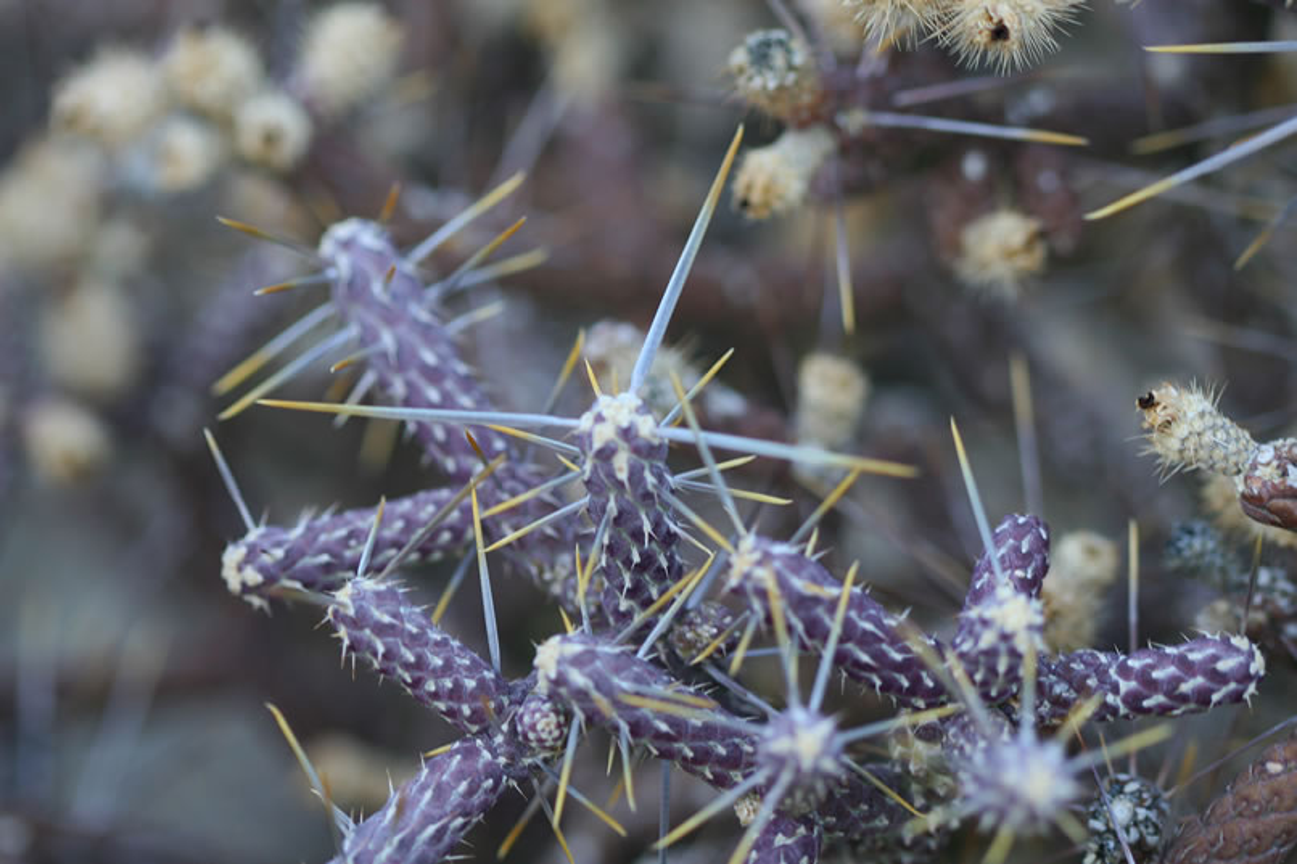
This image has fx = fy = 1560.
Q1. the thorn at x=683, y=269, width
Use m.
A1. Around 0.002m, I'd say.

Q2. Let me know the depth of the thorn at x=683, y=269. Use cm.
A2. 23.4cm or so.

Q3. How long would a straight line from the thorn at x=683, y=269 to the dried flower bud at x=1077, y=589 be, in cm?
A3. 9.2cm or so.

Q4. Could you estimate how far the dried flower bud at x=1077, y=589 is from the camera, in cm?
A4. Looks like 26.7cm.

